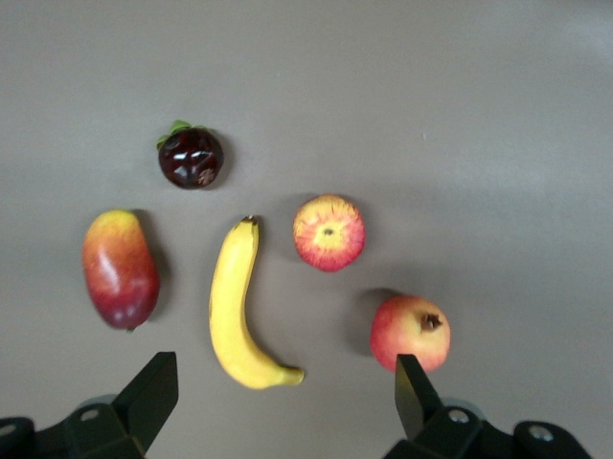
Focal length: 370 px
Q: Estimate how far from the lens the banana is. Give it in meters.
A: 0.384 m
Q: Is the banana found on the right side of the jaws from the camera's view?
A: No
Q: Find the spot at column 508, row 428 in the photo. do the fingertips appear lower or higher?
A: Higher
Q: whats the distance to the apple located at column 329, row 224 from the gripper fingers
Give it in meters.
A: 0.186 m
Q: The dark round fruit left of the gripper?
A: Yes
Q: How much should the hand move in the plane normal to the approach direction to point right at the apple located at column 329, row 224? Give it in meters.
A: Right 0.027 m, up 0.055 m
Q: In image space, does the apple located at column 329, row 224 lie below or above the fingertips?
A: Above
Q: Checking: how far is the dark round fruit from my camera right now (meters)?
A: 0.342 m
